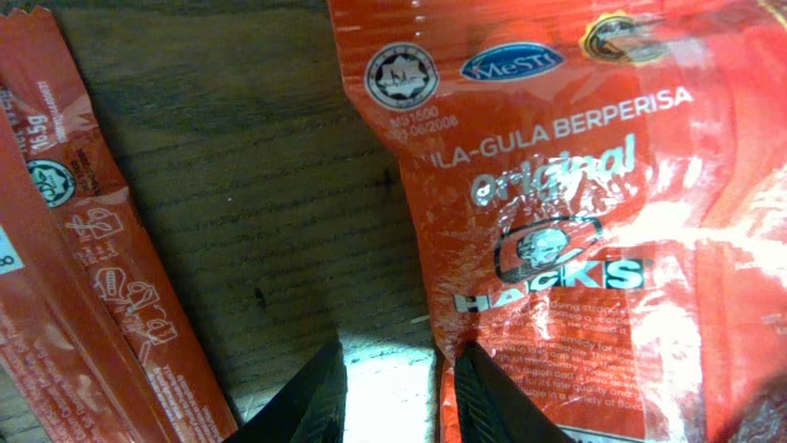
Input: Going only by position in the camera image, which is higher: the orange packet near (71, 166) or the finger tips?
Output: the orange packet near (71, 166)
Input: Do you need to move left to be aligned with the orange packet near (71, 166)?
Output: yes
